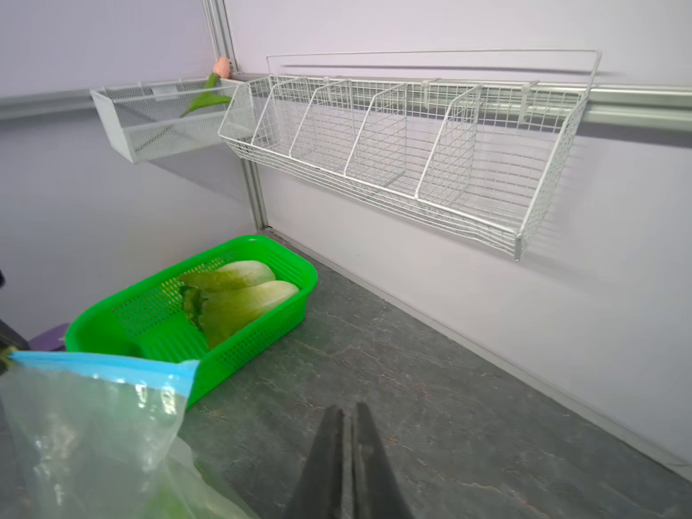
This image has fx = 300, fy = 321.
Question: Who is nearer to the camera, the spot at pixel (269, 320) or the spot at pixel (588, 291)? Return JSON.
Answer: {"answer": "spot at pixel (588, 291)"}

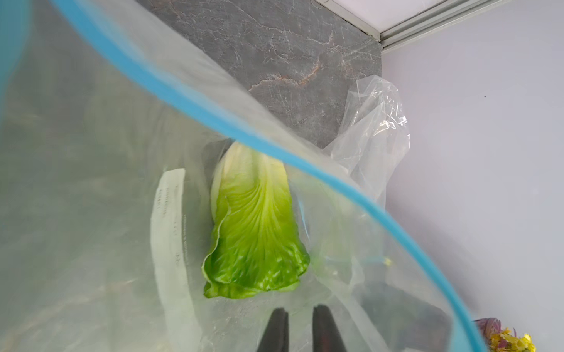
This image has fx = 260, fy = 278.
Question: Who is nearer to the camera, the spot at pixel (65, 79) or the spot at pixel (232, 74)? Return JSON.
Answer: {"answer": "spot at pixel (65, 79)"}

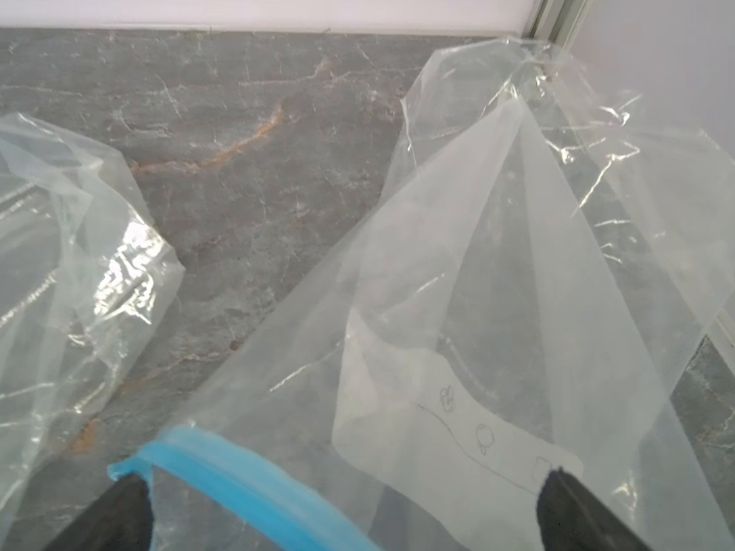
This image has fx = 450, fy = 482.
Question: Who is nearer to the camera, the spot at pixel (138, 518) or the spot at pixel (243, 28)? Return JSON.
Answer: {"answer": "spot at pixel (138, 518)"}

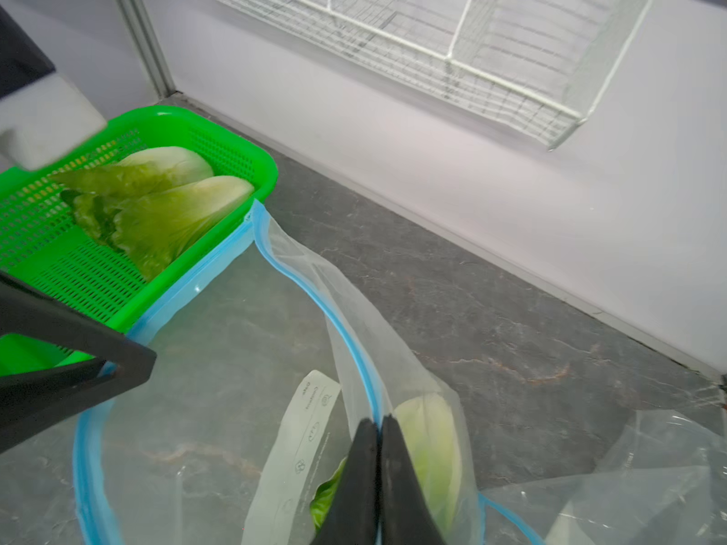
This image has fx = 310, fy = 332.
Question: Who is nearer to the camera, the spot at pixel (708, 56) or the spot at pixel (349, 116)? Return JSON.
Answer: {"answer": "spot at pixel (708, 56)"}

